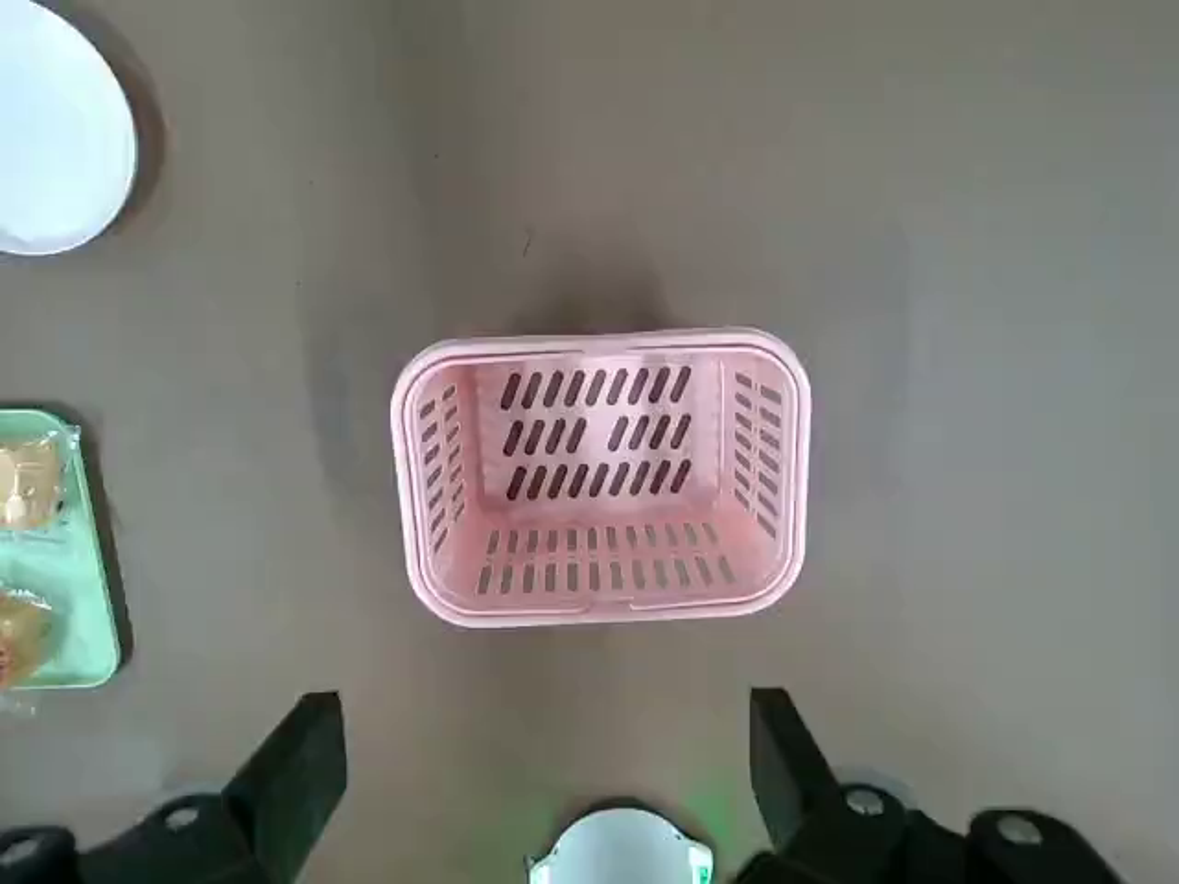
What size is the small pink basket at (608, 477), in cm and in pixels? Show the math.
True size ≈ 27.3 cm
Edges: (399, 486), (806, 470)
Apparent size = √((806 − 399)² + (486 − 470)²) = 407 px
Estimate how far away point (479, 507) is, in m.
0.631
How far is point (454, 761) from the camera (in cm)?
70.4
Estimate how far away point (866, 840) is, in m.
0.089
